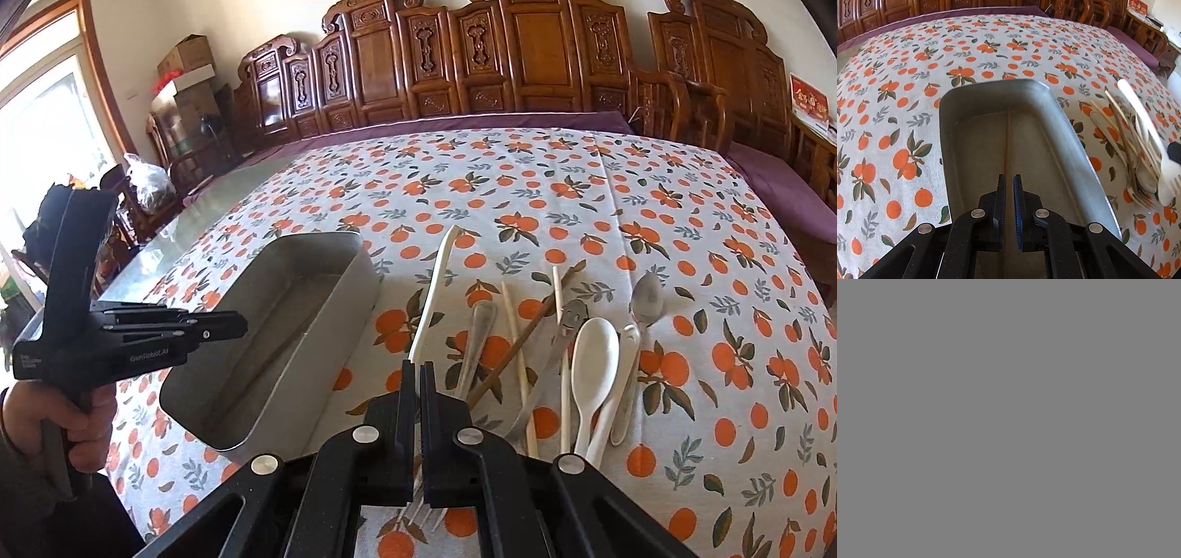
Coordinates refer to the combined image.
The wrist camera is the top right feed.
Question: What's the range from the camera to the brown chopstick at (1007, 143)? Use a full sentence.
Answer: The distance between the lens and the brown chopstick at (1007, 143) is 0.205 meters.

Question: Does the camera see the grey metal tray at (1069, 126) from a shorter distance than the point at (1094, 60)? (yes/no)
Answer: Yes.

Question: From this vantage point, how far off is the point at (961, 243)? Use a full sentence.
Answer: The point at (961, 243) has a depth from the camera of 0.060 meters.

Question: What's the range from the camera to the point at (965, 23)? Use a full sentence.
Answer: In this image, the depth of the point at (965, 23) is roughly 0.417 meters.

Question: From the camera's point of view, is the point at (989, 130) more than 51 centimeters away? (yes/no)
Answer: No.

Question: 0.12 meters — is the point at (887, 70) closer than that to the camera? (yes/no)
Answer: No.

